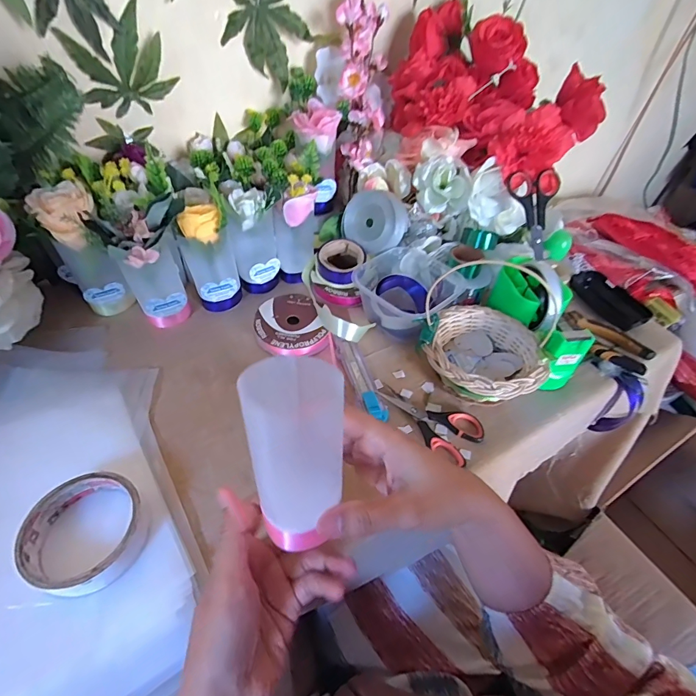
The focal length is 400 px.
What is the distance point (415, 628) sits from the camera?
41.0 centimetres

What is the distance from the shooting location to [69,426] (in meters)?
0.393

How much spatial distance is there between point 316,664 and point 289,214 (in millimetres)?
509

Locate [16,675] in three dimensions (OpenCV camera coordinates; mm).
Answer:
(-219, 216, 262)

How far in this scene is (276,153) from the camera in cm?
52.3

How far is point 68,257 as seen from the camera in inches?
17.50

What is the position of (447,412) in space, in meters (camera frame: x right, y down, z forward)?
(0.106, 0.070, 0.426)

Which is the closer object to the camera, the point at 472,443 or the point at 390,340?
the point at 472,443

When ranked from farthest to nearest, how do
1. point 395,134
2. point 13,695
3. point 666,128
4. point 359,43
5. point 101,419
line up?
point 666,128, point 395,134, point 359,43, point 101,419, point 13,695

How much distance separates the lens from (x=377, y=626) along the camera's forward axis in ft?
1.370

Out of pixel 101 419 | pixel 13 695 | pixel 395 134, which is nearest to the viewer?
pixel 13 695

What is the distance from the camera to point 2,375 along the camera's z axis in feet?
1.382

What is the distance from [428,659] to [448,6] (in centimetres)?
80.4

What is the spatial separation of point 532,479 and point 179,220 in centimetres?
71.8

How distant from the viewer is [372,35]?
49.8cm

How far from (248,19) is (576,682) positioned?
0.705 meters

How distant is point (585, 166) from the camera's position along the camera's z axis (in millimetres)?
1149

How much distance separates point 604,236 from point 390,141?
26.68 inches

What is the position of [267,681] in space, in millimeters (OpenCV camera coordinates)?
(-49, 202, 241)

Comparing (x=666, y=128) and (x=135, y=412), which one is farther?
(x=666, y=128)

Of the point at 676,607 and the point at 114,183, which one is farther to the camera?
the point at 676,607

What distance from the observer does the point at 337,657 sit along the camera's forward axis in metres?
0.420

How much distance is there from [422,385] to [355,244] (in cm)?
21.2
